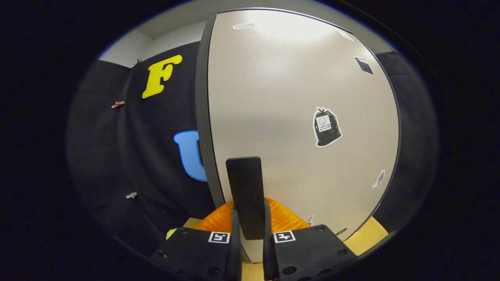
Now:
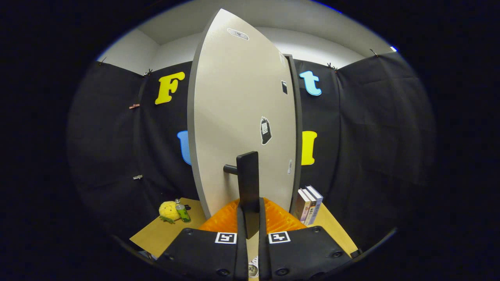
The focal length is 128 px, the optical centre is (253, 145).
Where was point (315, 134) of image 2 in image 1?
hidden
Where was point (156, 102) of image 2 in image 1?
[143, 95]
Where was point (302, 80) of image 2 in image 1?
hidden
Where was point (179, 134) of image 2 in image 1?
[176, 137]
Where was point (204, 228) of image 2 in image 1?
on the gripper
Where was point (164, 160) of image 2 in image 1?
[159, 171]
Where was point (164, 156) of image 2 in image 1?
[159, 166]
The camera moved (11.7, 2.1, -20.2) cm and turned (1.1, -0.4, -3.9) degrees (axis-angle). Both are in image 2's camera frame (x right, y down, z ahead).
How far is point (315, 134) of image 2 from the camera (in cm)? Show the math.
Match in image 1: hidden, so can't triangulate
Depth by eye: about 91.9 cm
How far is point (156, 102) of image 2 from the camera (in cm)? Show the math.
Match in image 1: (143, 95)
Lens distortion: too large to triangulate
Depth by eye: about 77.0 cm
